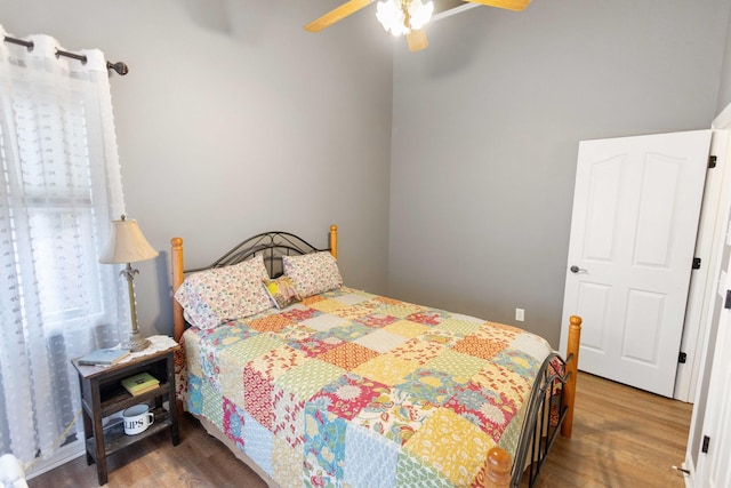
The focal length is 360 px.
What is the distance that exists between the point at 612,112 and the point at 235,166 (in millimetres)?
2986

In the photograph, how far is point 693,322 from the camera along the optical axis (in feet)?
8.61

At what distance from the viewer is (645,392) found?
2840 mm

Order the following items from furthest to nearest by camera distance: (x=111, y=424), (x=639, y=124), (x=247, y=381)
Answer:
(x=639, y=124)
(x=111, y=424)
(x=247, y=381)

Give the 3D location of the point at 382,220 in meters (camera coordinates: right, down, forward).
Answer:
(0.19, -0.28, 4.24)

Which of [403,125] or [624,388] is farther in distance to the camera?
[403,125]

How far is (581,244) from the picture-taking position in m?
3.04

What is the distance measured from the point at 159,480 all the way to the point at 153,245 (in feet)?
4.46

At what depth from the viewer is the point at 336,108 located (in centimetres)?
350

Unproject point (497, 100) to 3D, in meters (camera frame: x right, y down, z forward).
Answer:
(1.25, -1.36, 3.41)

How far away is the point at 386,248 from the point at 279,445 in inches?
114

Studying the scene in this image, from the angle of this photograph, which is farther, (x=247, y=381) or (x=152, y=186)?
(x=152, y=186)

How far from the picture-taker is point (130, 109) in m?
2.19

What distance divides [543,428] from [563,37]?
301 centimetres

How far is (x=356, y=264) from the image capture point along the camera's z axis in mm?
3977

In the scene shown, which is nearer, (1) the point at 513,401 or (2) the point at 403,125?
(1) the point at 513,401

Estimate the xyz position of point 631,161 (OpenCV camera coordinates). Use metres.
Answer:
(2.02, -0.63, 2.75)

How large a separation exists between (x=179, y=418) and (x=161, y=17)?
2601 millimetres

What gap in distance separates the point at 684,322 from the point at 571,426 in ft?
4.15

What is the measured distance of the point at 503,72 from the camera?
132 inches

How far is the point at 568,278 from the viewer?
3135 mm

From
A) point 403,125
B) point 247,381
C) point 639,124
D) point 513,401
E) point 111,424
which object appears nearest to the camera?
point 513,401

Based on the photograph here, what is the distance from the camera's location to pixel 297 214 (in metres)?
3.27
